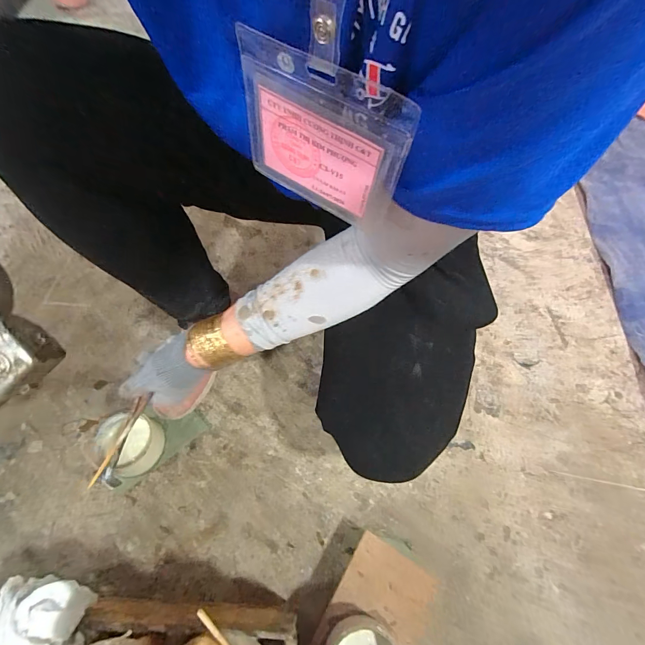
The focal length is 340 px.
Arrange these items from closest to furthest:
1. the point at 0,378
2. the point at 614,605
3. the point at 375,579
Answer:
the point at 0,378
the point at 375,579
the point at 614,605

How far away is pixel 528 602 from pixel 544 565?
0.053 m

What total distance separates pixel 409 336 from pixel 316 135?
214mm

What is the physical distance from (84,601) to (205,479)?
0.600ft

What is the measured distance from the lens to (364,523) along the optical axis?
1.591 feet

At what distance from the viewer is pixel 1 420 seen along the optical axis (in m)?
0.537

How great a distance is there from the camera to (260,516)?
0.482m

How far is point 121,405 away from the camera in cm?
55.0

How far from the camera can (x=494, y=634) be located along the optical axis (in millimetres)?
431

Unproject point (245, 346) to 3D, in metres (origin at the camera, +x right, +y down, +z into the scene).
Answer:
(-0.076, 0.023, 0.332)

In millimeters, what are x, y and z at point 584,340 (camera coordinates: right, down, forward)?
(511, 35, 657)

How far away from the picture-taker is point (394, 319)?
0.349 m

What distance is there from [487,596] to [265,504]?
0.322 m

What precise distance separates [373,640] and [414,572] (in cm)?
8.2

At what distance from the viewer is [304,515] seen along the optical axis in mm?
485

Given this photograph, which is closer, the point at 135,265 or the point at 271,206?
the point at 135,265

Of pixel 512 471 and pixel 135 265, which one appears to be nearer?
pixel 135 265

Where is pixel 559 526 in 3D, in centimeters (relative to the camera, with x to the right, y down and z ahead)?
(35.0, 30.0, 49.6)

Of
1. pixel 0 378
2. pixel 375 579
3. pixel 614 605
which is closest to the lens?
pixel 0 378

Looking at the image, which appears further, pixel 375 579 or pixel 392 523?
pixel 392 523

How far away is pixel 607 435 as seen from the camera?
0.566m

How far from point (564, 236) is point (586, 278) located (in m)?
0.125

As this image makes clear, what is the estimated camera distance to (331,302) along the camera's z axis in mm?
306
